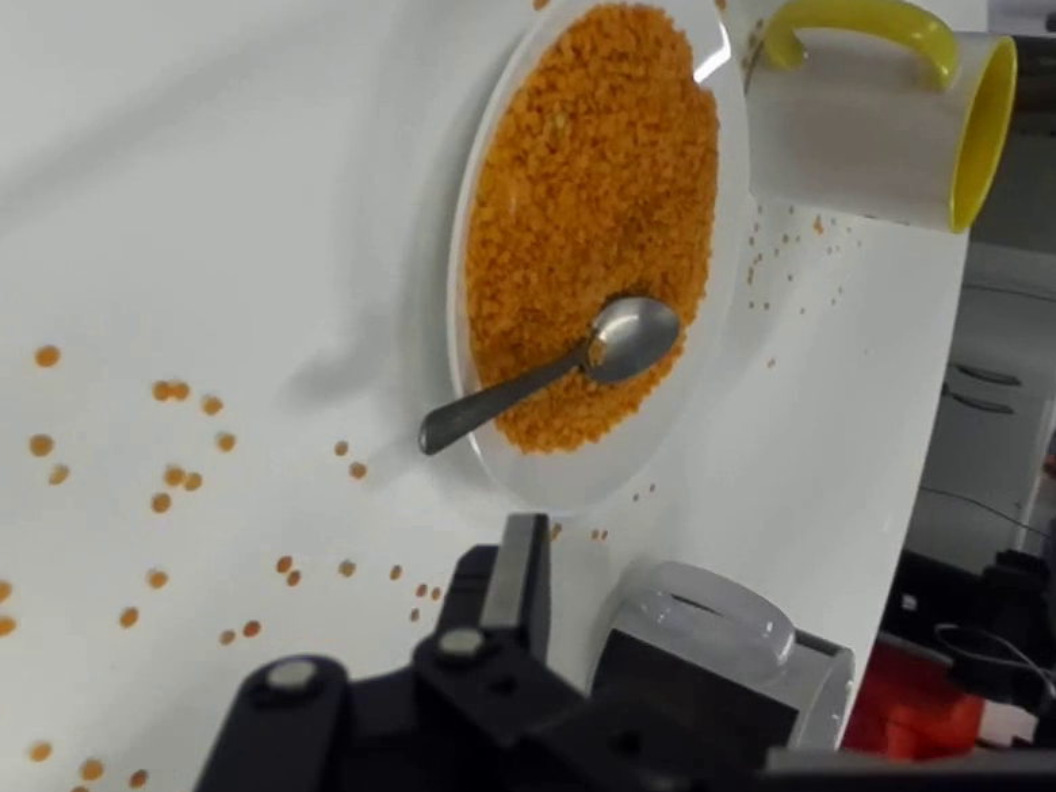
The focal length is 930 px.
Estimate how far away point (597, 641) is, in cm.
42.3
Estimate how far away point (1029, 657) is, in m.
1.875
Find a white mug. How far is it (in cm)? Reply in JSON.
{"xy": [877, 123], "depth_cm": 37.3}
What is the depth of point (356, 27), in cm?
22.0
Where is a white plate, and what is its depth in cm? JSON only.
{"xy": [558, 482], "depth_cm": 33.4}
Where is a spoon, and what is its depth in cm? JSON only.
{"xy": [636, 326], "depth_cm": 34.2}
